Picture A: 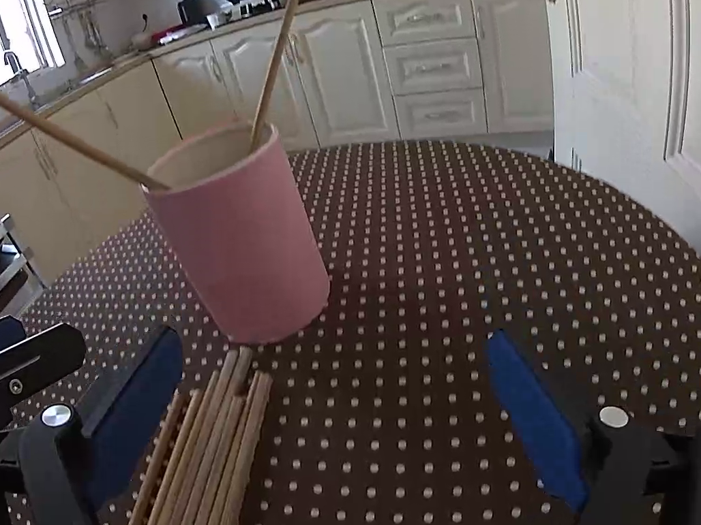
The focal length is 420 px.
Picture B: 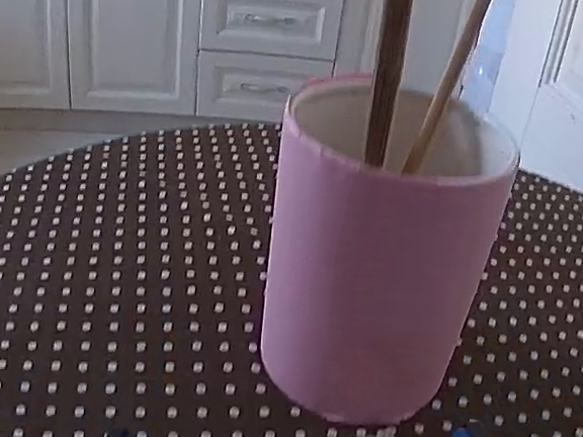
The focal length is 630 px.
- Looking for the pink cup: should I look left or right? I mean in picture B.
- right
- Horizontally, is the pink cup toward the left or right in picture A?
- left
